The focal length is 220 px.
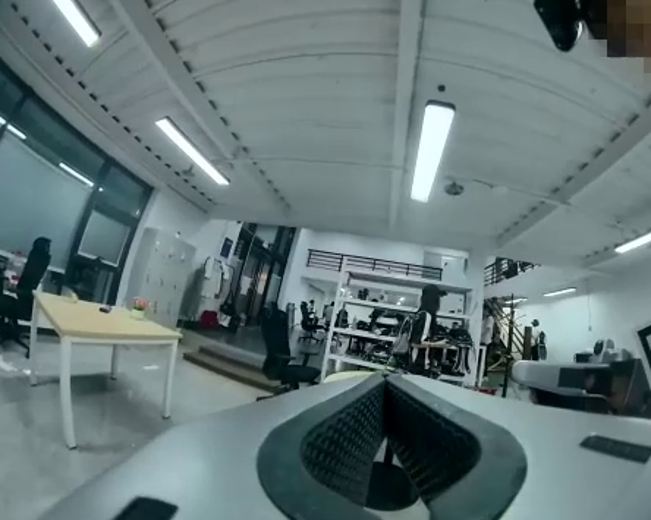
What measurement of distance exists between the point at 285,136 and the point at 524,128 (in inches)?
91.30

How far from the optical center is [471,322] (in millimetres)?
2718

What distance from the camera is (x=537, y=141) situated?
1243mm

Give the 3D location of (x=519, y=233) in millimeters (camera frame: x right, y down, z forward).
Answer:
(2726, -419, 2387)

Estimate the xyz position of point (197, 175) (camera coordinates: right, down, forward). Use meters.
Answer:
(-2.219, -1.429, 3.570)

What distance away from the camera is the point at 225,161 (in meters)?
2.992

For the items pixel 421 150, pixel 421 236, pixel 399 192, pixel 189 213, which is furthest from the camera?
pixel 189 213

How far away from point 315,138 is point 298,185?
109.0 cm

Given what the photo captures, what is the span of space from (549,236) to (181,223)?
6.511 m

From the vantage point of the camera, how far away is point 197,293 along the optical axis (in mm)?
4468

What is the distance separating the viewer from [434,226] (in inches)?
131.43

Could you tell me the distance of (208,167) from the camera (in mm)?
2513

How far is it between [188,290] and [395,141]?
473.2 cm

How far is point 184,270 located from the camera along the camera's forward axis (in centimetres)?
379.0

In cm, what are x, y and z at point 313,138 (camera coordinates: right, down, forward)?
(-16.9, -128.3, 222.7)

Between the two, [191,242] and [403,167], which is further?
[191,242]

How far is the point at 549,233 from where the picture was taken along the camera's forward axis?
2310 mm

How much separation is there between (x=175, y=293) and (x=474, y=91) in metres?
4.785

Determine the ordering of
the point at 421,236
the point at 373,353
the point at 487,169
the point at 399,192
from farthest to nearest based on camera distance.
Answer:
1. the point at 421,236
2. the point at 373,353
3. the point at 399,192
4. the point at 487,169

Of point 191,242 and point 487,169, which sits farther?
point 191,242

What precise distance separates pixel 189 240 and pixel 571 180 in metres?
6.064

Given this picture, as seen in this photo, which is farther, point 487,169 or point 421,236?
point 421,236

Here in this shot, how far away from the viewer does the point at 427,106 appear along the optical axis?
1.142 meters
